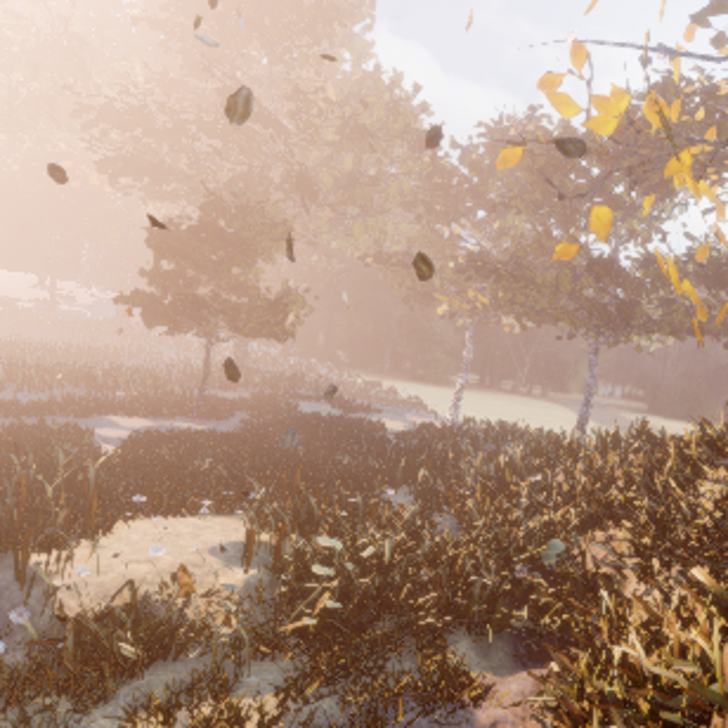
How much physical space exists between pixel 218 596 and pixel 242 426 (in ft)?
55.5

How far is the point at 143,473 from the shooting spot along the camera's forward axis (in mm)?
20399

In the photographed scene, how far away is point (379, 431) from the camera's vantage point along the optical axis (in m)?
33.9

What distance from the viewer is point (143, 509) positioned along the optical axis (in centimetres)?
1717

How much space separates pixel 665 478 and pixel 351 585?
656 cm

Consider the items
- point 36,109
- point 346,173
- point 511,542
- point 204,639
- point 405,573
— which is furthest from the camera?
point 36,109

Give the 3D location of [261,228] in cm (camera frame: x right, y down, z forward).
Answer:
(-376, -538, 3129)

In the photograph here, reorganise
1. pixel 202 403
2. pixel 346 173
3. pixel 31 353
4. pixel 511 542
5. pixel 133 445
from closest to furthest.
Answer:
pixel 511 542 < pixel 133 445 < pixel 202 403 < pixel 346 173 < pixel 31 353

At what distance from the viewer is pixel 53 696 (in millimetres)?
10865

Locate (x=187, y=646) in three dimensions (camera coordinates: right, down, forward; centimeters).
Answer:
(-265, 449, 1268)

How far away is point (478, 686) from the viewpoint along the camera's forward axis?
1093cm

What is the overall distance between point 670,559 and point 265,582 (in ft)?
23.6

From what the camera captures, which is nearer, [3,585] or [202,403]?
[3,585]

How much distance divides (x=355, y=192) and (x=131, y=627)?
3308 centimetres

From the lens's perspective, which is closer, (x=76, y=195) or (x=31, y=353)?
(x=31, y=353)

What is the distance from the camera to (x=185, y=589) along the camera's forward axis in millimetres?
7036

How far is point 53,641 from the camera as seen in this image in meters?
11.5

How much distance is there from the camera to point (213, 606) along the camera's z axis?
44.5ft

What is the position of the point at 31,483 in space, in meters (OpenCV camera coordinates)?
(-6.59, 2.47, 17.05)

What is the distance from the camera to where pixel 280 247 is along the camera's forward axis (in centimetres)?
3239

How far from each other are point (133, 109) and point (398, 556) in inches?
1267

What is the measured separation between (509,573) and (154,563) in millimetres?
6466

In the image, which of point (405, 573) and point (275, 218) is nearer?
point (405, 573)
